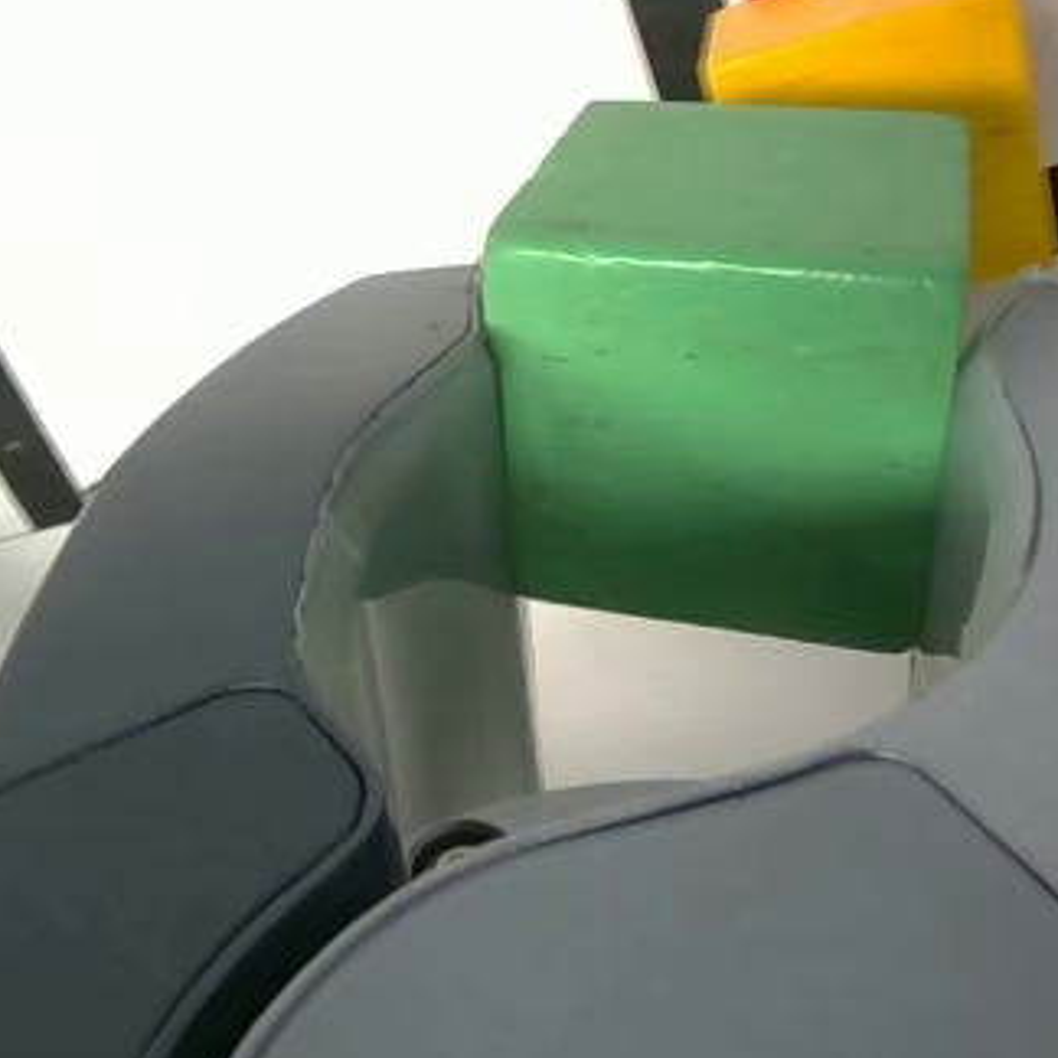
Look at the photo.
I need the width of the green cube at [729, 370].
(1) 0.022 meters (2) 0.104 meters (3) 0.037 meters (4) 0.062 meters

(3) 0.037 meters

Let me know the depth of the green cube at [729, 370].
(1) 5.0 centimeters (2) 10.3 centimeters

(2) 10.3 centimeters

